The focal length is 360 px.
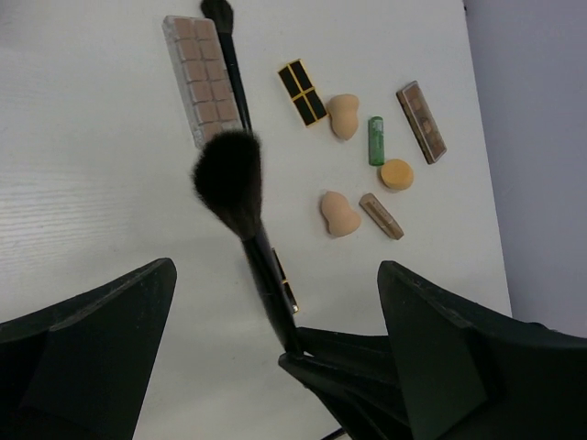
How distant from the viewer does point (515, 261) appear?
73.9cm

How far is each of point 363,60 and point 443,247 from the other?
0.315 m

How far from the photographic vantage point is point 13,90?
0.880 feet

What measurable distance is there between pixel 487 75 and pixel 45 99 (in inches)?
31.50

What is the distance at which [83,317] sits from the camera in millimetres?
84

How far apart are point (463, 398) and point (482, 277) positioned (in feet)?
2.136

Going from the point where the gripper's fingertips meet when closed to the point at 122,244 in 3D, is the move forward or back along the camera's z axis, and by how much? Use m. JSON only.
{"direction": "forward", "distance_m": 0.153}

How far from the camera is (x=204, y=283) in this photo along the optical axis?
0.340 meters

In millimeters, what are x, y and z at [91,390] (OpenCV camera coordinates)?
(-49, 40, 87)

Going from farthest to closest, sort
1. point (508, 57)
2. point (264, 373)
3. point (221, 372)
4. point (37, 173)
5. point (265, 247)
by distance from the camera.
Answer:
point (508, 57), point (264, 373), point (221, 372), point (37, 173), point (265, 247)

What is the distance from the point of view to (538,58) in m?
0.676

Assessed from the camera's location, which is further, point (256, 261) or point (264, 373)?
point (264, 373)

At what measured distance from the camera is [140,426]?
295mm

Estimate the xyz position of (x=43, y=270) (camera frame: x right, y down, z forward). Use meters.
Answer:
(-0.186, 0.034, 0.268)

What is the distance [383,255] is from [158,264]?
40.2cm

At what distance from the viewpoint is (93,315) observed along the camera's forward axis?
87mm

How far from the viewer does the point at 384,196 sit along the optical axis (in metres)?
0.507

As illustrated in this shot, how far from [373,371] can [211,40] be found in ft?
1.117

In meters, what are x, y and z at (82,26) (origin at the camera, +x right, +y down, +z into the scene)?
(-0.177, -0.169, 0.300)

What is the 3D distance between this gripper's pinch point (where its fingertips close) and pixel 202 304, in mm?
211

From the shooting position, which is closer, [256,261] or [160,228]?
[256,261]

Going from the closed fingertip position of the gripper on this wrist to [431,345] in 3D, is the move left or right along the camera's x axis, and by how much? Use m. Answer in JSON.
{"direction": "right", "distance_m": 0.043}

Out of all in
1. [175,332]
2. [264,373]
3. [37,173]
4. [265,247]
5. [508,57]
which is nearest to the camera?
[265,247]

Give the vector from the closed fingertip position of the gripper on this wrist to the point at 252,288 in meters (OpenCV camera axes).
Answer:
(-0.033, 0.048, 0.221)

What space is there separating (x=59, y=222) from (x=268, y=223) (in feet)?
0.632

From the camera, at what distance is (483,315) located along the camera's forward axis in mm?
87

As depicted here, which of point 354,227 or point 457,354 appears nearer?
point 457,354
